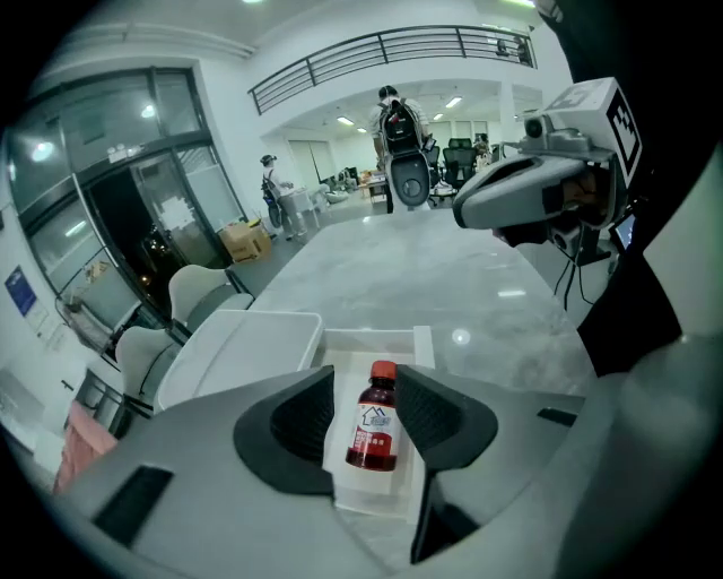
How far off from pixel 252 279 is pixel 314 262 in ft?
7.822

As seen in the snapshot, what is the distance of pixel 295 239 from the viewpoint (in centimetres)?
321.2

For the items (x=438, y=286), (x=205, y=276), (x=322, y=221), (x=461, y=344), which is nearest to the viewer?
(x=461, y=344)

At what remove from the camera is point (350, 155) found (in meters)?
5.813

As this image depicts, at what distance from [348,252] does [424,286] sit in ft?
0.892

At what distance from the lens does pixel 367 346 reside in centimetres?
22.9

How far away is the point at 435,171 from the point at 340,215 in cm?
226.1

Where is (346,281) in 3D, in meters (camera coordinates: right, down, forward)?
(-0.039, -0.012, 0.405)

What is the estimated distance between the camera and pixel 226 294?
2.206 m

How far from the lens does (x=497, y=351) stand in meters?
0.193

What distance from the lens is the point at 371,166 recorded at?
589.8cm

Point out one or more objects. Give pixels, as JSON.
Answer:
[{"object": "small bottle", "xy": [374, 424]}]

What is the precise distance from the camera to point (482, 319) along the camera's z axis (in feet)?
0.781

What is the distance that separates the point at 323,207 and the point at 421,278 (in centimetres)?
511.3

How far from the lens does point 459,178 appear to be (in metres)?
2.334

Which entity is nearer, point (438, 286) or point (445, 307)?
point (445, 307)

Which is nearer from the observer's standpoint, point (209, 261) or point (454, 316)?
point (454, 316)

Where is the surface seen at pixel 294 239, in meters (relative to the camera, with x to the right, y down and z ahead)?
(-1.378, -0.945, 3.254)
